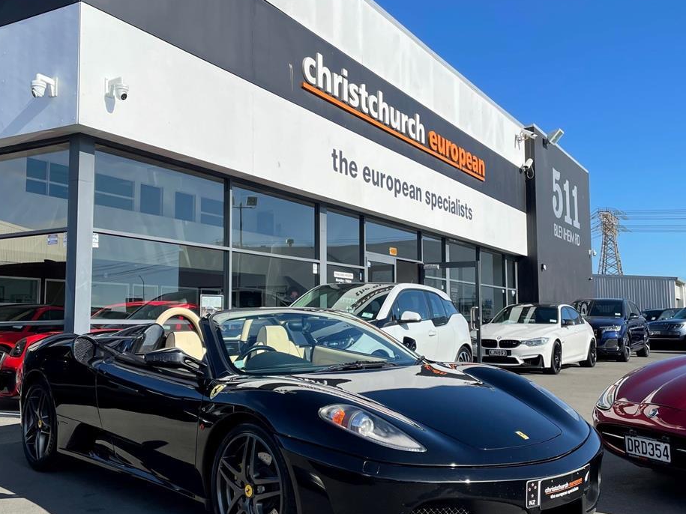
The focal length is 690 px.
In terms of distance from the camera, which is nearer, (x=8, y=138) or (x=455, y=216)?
(x=8, y=138)

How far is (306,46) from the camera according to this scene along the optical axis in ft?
38.4

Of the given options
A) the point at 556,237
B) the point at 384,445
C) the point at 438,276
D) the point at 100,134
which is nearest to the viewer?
the point at 384,445

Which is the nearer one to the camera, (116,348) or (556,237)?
(116,348)

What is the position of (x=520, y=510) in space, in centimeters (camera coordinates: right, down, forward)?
(73, 104, 282)

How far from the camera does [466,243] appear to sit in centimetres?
1845

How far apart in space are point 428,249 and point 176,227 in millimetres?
8144

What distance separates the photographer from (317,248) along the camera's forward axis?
40.5 feet

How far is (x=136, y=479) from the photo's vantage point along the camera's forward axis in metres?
4.10

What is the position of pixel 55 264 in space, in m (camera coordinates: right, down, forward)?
(-3.38, 0.09, 8.28)

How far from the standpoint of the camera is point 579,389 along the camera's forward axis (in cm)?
1023

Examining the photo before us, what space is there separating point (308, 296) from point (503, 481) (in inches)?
270

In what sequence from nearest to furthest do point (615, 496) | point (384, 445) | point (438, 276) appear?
point (384, 445)
point (615, 496)
point (438, 276)

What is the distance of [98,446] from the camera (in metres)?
4.45

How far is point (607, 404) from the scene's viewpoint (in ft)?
15.0

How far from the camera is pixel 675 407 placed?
4049mm

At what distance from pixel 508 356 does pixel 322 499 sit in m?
10.6

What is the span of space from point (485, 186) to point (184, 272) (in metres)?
11.5

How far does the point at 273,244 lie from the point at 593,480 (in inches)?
335

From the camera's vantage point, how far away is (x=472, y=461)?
9.32 ft

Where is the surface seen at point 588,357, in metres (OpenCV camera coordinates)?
(5.38, 2.21, 15.05)

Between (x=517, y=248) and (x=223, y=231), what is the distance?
13143 mm
